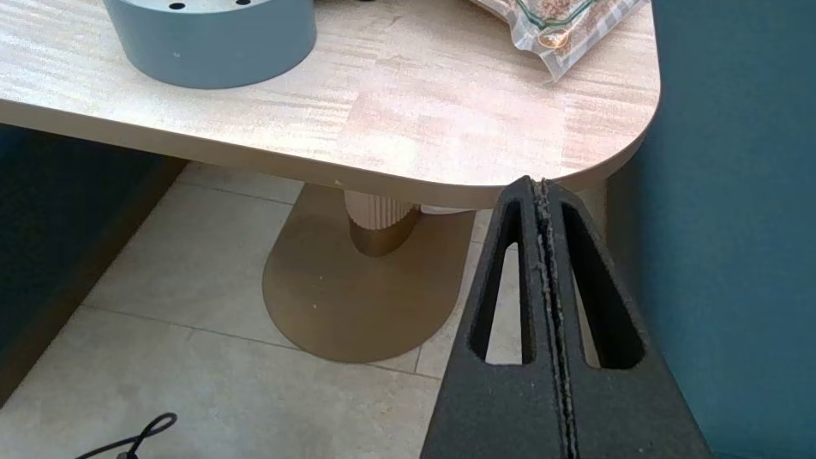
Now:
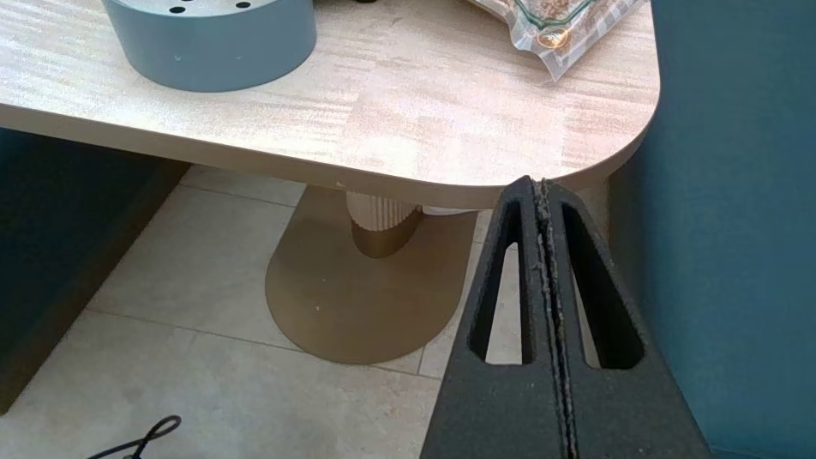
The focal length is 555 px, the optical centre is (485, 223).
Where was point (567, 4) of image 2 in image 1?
[568, 4]
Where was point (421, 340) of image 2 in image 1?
[418, 339]
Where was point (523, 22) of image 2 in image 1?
[524, 22]
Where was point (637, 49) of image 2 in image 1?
[637, 50]
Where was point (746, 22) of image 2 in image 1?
[745, 24]
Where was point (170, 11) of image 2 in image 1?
[169, 7]
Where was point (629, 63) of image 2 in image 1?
[629, 64]
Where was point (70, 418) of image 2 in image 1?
[65, 414]
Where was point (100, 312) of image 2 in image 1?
[96, 309]
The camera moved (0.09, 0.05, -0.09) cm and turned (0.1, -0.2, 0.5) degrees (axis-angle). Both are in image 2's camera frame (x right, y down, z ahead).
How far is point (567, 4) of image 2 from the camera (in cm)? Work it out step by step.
Same point in image 1: (568, 4)
Lens distortion: small
With the camera's turn undone = (568, 4) rotated by (-0.1, 0.2, -0.5) degrees = (568, 4)
Disparity in x = 568 - 567 = 1 px, too small to triangulate
Depth ≈ 37.9 cm
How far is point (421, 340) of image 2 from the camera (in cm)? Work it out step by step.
Same point in image 1: (418, 339)
Lens distortion: small
With the camera's turn undone = (418, 339) rotated by (-0.1, 0.2, -0.5) degrees = (421, 341)
Disparity in y = 341 - 340 = 1 px, too small to triangulate
Depth ≈ 101.0 cm
